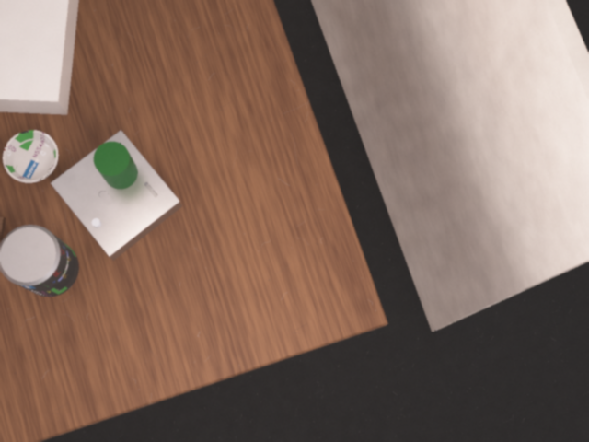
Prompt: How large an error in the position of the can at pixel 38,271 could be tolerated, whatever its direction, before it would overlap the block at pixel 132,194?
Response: 32 millimetres

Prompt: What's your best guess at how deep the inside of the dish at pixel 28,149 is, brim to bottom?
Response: 14 millimetres

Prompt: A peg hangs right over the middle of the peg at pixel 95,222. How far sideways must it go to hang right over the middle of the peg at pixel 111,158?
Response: 73 millimetres

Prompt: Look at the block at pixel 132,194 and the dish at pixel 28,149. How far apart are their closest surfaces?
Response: 14 millimetres

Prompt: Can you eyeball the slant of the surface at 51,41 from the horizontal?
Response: 0 deg

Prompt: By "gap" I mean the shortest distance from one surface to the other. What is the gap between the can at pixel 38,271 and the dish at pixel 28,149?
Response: 78 millimetres

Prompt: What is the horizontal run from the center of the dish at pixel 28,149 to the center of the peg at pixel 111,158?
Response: 125 millimetres

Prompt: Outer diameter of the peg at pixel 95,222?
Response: 11 millimetres

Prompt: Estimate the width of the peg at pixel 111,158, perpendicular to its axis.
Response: 44 millimetres

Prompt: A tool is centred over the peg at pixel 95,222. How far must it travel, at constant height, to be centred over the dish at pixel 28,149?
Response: 133 millimetres

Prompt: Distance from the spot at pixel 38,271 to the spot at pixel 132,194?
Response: 167 millimetres

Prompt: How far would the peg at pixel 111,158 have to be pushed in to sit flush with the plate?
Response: 67 millimetres

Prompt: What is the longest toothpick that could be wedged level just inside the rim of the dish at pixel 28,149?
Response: 68 millimetres

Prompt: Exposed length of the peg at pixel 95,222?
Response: 8 millimetres

